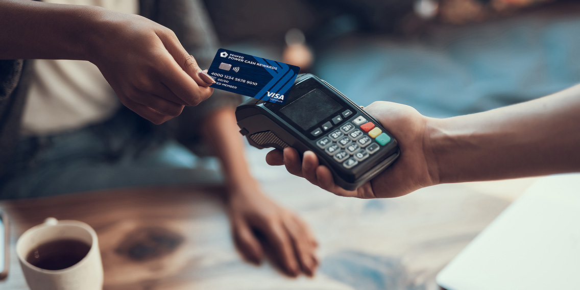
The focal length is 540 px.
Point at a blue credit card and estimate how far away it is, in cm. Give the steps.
Position in the image: (252, 76)
Edges: (210, 67), (293, 84)
Apparent span = √((293 - 210)² + (84 - 67)²) = 85 px
True span ≈ 8.0 cm
Depth = focal length × true span / apparent span = 540 × 8.0 / 85 = 50.8 cm
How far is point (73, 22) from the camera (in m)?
0.48
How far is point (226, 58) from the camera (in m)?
0.49
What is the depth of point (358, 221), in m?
0.70
